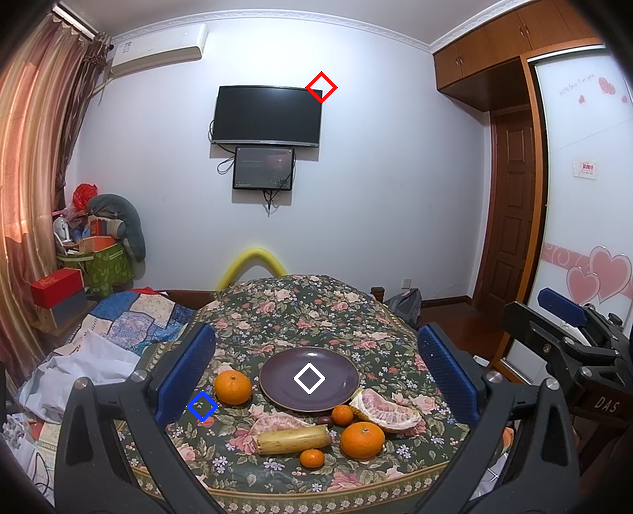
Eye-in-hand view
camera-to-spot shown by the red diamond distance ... 146.5 cm.
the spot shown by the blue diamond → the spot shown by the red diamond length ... 188.0 cm.
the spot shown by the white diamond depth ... 44.1 cm.
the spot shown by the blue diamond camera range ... 31.6 cm.
